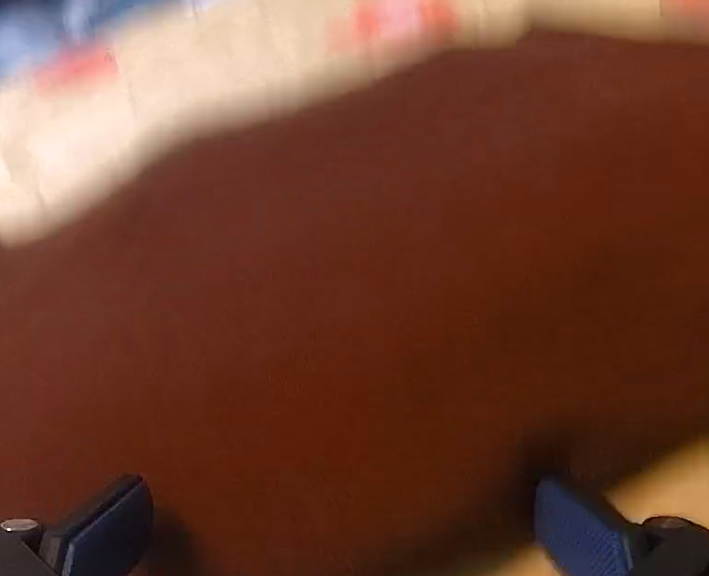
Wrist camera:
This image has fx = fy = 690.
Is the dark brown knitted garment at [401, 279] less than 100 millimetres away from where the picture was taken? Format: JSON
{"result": false}
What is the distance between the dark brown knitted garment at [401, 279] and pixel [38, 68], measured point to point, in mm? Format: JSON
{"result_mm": 577}
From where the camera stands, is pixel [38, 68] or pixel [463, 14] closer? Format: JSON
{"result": "pixel [463, 14]"}
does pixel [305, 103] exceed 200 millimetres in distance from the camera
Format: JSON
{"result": true}
